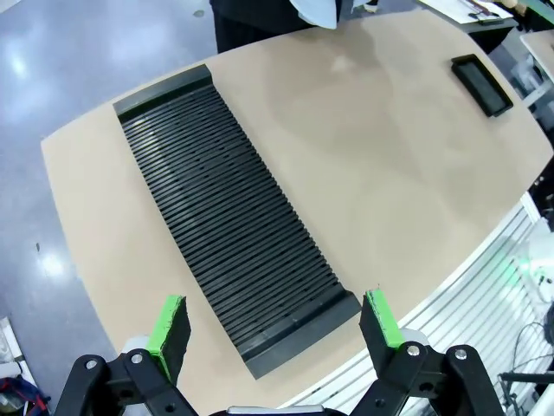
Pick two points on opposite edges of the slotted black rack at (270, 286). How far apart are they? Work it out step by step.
Actual size ≈ 17.5 cm
Edges: (178, 246), (277, 184)
Size in pixels = √((277 − 178)² + (246 − 184)²) = 117 px
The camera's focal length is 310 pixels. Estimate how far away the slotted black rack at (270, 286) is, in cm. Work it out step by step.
Depth = focal length × actual size ÷ size in pixels = 310 × 17.5 ÷ 117 = 46.4 cm
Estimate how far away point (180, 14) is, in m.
1.70
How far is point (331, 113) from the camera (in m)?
0.57
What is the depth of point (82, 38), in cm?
153.1
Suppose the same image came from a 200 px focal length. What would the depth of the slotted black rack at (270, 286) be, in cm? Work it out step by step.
Depth = focal length × actual size ÷ size in pixels = 200 × 17.5 ÷ 117 = 29.9 cm
